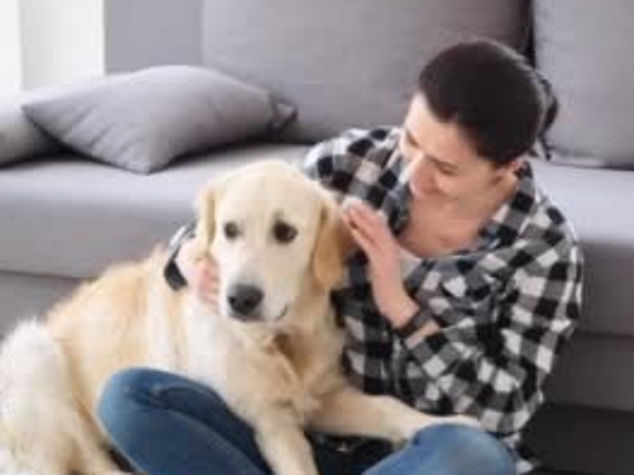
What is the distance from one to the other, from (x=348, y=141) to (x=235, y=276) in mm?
382

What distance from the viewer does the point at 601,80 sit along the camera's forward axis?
332cm

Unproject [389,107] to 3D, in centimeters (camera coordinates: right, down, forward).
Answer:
(15, -27, 351)

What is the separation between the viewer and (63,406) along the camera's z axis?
9.26ft

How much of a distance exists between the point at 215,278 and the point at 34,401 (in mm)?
531

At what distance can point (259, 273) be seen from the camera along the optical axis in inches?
91.4

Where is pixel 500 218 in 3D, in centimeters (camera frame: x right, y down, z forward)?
(27, -3, 247)

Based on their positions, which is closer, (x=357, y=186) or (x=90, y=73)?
(x=357, y=186)

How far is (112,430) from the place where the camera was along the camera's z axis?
2.48 meters

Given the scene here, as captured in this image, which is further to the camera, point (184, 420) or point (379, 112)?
point (379, 112)

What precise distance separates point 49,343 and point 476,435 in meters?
0.85

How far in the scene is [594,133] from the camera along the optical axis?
332 centimetres

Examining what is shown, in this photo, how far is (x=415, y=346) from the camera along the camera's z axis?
2.42 m

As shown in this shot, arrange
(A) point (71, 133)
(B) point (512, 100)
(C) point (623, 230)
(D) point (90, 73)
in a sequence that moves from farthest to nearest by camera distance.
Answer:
1. (D) point (90, 73)
2. (A) point (71, 133)
3. (C) point (623, 230)
4. (B) point (512, 100)

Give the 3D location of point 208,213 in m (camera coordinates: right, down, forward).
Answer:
(-0.16, -0.03, 2.45)

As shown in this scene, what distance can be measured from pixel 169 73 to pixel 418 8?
1.76 ft

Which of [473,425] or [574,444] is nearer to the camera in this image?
[473,425]

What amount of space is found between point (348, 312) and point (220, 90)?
1.05 metres

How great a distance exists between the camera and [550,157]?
3.40m

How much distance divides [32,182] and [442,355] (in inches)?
43.4

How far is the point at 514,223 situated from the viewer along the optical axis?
2.47m

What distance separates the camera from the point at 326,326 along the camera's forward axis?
252cm

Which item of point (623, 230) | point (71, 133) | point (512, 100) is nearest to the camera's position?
point (512, 100)
